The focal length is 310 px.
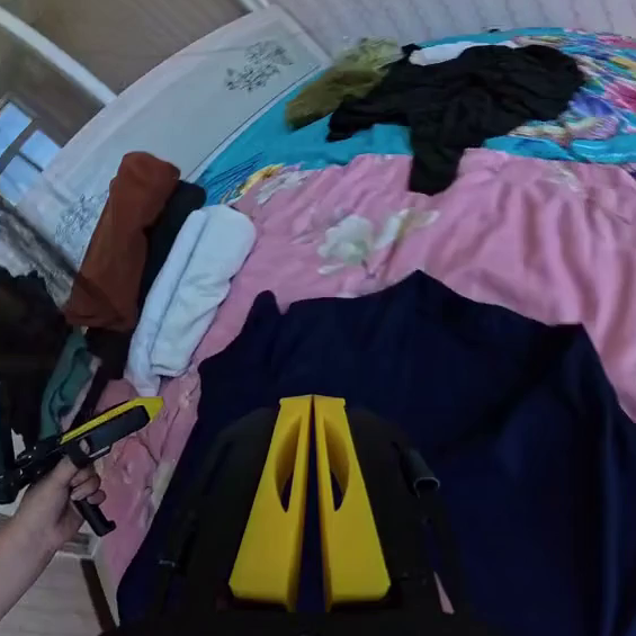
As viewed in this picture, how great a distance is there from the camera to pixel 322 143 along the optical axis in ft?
2.326

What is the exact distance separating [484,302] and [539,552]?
20.2 cm

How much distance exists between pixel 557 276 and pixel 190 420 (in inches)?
16.98

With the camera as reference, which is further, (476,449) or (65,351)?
(65,351)

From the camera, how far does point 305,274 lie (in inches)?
16.41

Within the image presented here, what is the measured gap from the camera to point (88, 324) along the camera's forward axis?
0.406 meters

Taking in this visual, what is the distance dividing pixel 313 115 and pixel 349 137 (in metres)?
0.309

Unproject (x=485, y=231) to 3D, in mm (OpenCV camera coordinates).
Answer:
(166, -94, 294)

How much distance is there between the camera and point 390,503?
67mm

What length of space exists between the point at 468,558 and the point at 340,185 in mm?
511

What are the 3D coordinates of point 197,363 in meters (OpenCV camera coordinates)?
(-0.176, 0.060, 0.439)

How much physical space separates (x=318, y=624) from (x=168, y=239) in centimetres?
49.2

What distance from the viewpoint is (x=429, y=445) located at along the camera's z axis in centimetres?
21.9

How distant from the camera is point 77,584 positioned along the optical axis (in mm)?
874

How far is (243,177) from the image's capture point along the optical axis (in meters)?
0.896

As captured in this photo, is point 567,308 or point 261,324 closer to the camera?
point 567,308

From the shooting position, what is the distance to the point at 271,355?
0.344 meters

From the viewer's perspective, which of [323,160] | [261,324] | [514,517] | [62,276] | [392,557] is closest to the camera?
[392,557]

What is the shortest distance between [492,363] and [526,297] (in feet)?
0.218

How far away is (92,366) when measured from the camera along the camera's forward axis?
0.555 meters

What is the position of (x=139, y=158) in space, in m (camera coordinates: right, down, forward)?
(-0.243, -0.239, 0.386)

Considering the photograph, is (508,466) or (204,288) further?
(204,288)

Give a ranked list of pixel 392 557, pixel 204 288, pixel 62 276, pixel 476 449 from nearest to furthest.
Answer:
1. pixel 392 557
2. pixel 476 449
3. pixel 204 288
4. pixel 62 276
